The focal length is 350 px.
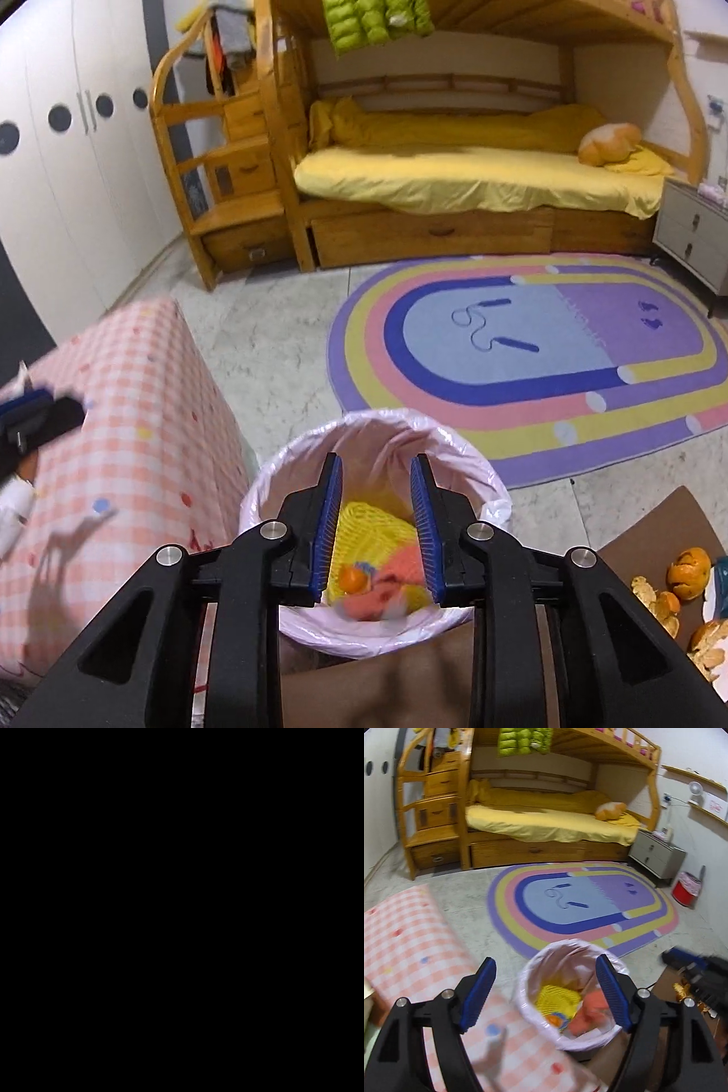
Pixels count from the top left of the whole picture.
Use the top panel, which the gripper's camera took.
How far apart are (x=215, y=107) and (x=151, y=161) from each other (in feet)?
2.174

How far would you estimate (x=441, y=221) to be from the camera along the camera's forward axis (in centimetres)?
115.1

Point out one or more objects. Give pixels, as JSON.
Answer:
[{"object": "pink-lined round trash bin", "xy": [280, 488]}]

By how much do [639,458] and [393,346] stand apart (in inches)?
26.66

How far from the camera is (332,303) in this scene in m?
1.115

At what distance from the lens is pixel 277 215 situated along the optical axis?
3.839ft

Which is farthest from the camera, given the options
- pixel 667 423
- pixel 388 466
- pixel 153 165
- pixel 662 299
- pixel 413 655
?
pixel 153 165

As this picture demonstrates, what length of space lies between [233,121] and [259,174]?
0.523 metres

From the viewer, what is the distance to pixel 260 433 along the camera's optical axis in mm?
762

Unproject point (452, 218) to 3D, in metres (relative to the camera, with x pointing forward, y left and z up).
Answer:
(1.141, -0.315, 0.530)

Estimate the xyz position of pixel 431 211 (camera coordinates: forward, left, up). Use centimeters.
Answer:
(110.7, -23.2, 53.4)

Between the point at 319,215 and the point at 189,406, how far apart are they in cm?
95.8

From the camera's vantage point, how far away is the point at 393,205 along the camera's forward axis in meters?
1.104

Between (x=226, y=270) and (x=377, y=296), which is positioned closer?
(x=377, y=296)

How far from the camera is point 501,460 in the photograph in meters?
0.624

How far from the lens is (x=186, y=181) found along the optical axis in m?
2.030

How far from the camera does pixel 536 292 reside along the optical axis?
1019 millimetres

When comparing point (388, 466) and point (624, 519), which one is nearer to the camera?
point (388, 466)
